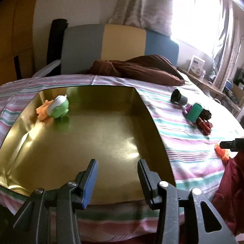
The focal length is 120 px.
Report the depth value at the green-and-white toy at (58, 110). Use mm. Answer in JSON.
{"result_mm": 217}
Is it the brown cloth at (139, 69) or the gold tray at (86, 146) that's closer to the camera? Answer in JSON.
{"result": "gold tray"}
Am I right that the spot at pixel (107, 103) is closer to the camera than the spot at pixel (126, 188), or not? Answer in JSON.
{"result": false}
